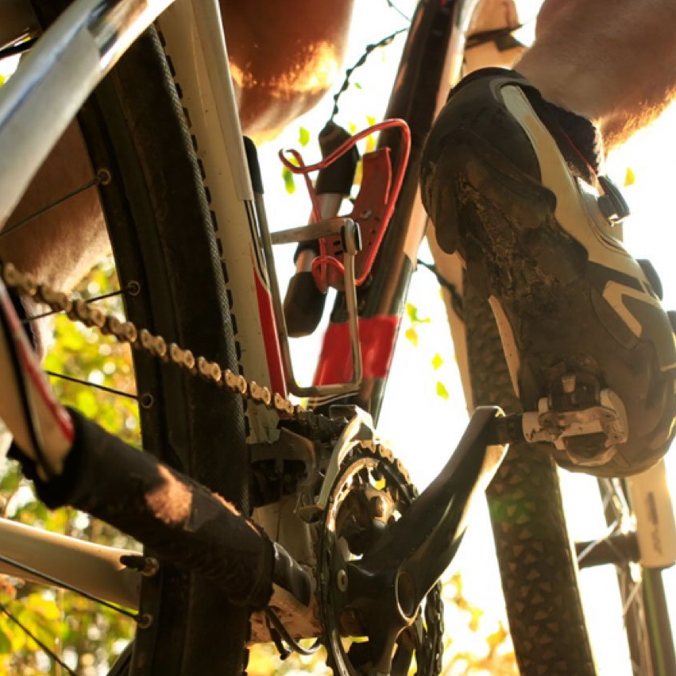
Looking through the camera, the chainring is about 1.006 m away.
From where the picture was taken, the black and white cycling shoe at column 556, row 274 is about 1.061 m away.
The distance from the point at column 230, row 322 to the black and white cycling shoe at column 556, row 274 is 0.185 m.
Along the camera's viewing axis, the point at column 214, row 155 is 1.028 m out.
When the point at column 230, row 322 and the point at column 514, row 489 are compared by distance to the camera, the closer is the point at column 230, row 322.
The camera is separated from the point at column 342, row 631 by 1.002 m.
